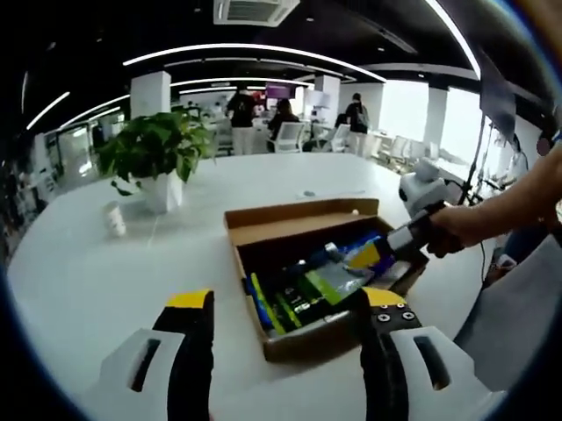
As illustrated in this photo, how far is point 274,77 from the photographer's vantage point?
18.929 ft

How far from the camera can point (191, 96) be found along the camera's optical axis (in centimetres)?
510.4

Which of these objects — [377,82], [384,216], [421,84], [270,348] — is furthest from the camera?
[377,82]

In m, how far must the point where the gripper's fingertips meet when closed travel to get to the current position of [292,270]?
0.170

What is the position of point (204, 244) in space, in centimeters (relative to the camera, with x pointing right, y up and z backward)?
(-18.6, -7.9, -38.7)

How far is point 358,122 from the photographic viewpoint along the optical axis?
306.8 centimetres

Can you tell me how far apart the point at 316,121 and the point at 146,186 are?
397.2cm

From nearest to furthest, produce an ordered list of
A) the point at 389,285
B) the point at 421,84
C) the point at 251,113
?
the point at 389,285 < the point at 251,113 < the point at 421,84

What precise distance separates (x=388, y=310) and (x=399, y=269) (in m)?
0.233

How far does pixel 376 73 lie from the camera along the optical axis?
425.1 cm

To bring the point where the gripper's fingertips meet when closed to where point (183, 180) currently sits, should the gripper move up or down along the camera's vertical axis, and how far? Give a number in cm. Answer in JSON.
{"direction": "up", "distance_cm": 12.0}

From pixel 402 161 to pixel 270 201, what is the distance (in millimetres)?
4072

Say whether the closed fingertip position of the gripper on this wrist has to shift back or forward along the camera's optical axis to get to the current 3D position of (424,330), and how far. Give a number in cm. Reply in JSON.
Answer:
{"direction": "back", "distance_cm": 7.3}

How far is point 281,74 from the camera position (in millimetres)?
5647

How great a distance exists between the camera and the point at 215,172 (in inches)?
31.32

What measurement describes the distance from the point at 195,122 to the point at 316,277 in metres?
0.547

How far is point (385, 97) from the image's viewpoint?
14.664 ft

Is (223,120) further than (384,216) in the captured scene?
Yes

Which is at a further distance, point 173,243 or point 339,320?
point 173,243

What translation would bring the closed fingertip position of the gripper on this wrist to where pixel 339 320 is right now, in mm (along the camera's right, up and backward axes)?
(62, -76, -54)

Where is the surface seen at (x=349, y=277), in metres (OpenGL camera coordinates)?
(0.091, -0.098, -0.245)

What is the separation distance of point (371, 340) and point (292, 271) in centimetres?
23.0

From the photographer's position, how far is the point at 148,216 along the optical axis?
458mm

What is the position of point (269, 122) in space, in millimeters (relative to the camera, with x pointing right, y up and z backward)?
(-293, 1454, -2861)

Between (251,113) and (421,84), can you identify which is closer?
(251,113)

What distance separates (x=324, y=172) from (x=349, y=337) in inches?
29.35

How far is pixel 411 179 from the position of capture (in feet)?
0.748
